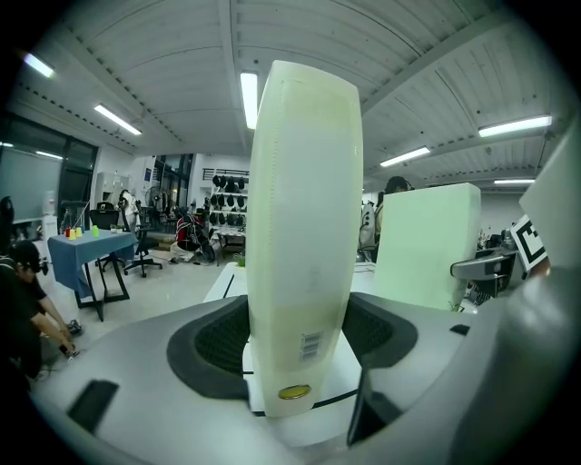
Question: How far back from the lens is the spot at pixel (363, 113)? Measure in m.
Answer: about 1.59 meters

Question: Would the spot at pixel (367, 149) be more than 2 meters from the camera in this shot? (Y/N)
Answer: Y

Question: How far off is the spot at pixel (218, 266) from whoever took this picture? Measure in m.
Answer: about 2.32 meters

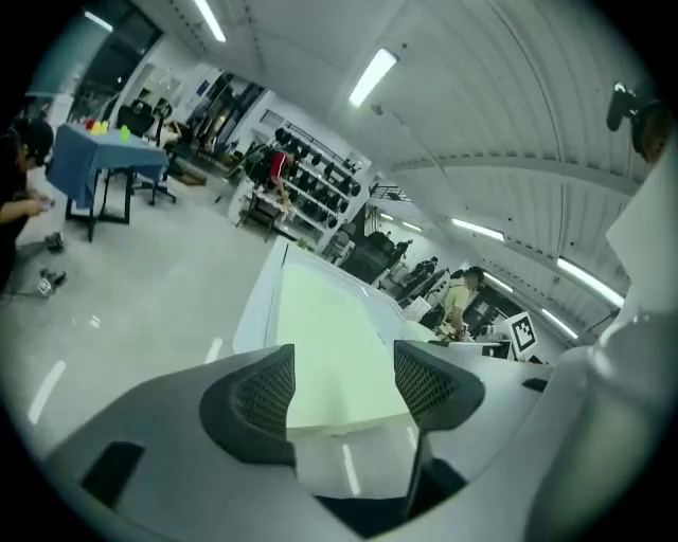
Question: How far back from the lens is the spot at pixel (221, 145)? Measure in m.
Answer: about 2.83 meters

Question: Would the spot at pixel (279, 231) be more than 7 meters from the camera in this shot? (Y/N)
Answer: N

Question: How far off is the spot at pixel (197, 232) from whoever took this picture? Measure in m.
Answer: about 1.54 meters

